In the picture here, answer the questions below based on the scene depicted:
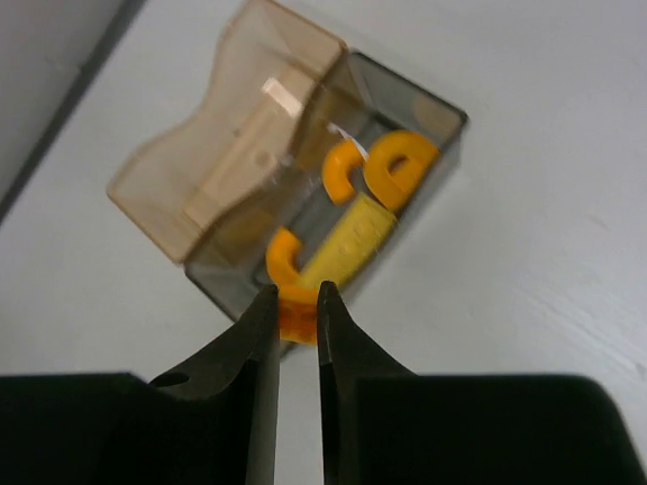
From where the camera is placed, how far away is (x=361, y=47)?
31.6cm

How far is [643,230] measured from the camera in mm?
246

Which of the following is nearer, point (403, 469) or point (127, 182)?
point (403, 469)

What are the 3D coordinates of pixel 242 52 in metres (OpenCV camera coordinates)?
(-0.055, -0.128, 0.294)

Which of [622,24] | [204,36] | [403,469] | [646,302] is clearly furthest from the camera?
[204,36]

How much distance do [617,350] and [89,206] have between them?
0.386 m

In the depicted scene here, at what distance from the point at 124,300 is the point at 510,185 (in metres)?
0.287

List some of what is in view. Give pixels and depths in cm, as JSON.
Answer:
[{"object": "dark box", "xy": [437, 131], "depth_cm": 26.1}, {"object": "tan box", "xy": [220, 164], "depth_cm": 33.3}, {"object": "yellow plate", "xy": [353, 241], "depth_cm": 27.9}]

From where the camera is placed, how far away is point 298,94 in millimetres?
324

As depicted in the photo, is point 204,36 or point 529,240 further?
point 204,36

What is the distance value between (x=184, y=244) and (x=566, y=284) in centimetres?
23.5

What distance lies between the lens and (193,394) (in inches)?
2.48

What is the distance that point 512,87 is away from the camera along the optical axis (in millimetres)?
280

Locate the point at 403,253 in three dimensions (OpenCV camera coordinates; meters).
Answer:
(0.051, 0.007, 0.283)

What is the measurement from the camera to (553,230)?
259 mm

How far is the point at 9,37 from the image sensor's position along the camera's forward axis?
0.399 metres

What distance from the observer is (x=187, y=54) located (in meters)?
0.361

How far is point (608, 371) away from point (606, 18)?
21.1 centimetres
